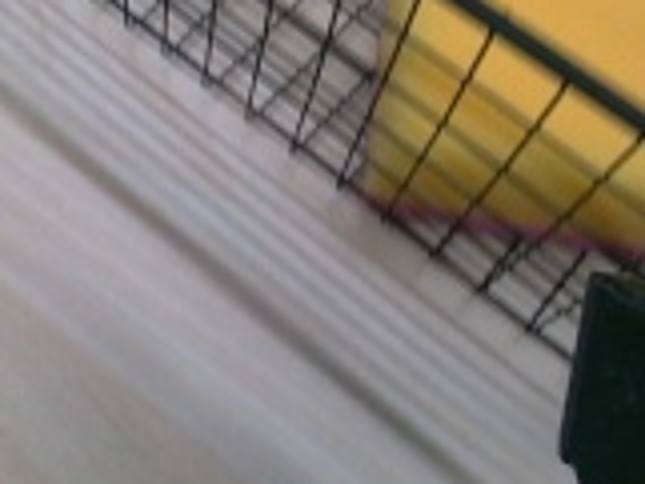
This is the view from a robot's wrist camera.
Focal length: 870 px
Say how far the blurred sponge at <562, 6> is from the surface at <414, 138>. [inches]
approximately 1.8 in

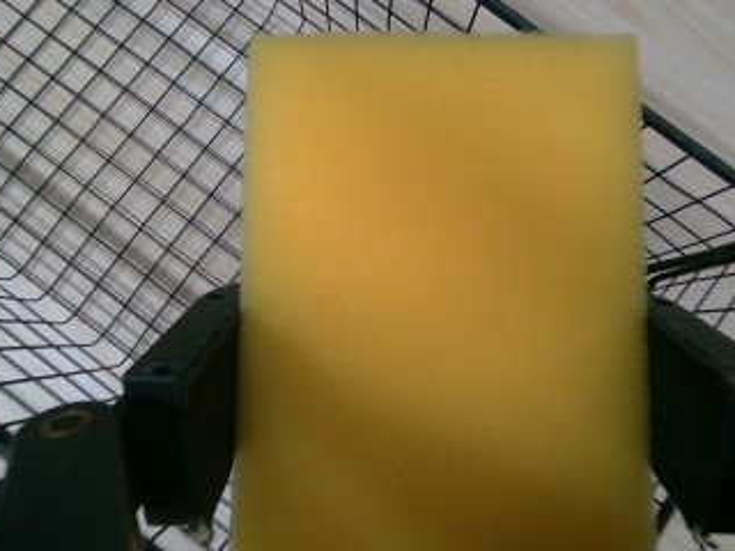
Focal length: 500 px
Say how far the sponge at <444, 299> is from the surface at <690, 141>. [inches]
approximately 3.4 in

